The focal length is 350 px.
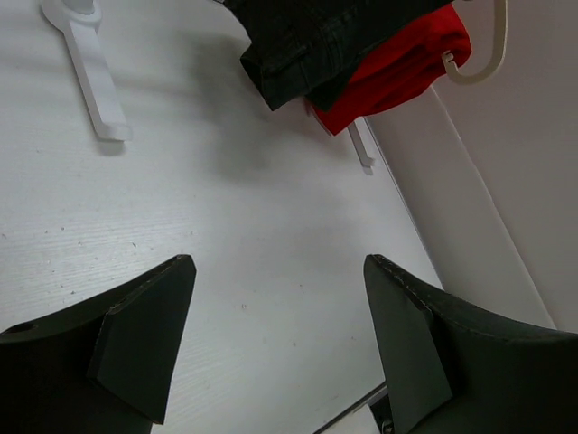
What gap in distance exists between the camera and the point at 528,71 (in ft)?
2.081

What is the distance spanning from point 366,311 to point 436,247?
1.070ft

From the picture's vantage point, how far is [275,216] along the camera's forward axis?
509 mm

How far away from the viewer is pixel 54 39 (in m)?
0.405

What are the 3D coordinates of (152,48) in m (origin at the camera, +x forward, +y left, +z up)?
(0.495, 0.197, 0.245)

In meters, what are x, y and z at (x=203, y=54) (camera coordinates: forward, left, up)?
(0.558, 0.140, 0.266)

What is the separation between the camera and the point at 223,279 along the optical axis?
0.413 m

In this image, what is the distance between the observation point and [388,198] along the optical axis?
0.732 meters

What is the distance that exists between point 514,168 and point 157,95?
0.636 metres

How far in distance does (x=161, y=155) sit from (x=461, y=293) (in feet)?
2.160

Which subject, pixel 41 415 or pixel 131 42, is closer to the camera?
pixel 41 415

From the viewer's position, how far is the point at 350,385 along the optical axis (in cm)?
46.1

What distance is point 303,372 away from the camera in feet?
1.400

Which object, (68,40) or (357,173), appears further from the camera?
(357,173)

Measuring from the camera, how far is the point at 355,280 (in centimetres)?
55.7

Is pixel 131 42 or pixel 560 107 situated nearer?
pixel 131 42

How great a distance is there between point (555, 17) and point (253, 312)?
0.701 metres
